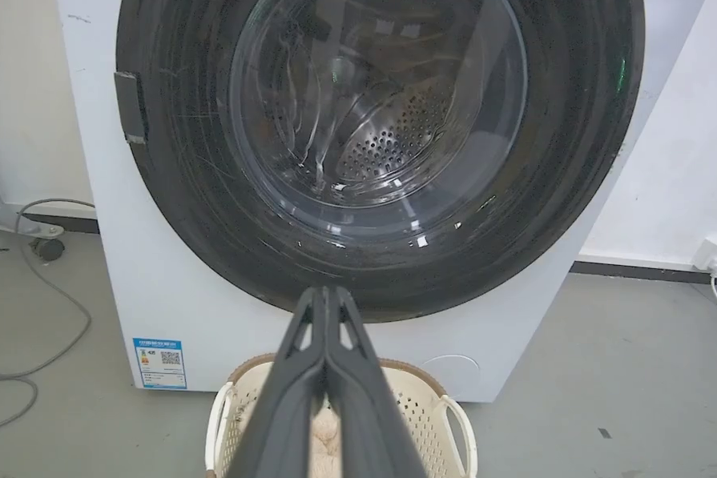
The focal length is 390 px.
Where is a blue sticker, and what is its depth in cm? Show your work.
Position in the image: (157, 352)
Endpoints: (138, 363), (183, 363)
Apparent size = 183 - 138 = 45 px
Real size ~ 7.0 cm
Distance = focal length * real size / apparent size = 390 * 7.0 / 45 = 60.7 cm
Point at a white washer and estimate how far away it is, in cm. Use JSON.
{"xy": [492, 86], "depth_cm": 42.8}
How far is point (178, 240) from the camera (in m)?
0.478
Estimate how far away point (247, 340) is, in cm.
57.9
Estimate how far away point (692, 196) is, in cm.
106.7
